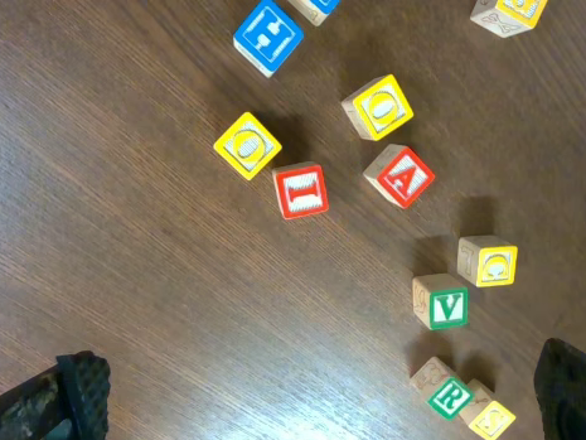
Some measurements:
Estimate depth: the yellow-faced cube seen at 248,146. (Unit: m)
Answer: 0.25
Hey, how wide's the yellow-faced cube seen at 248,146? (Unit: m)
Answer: 0.03
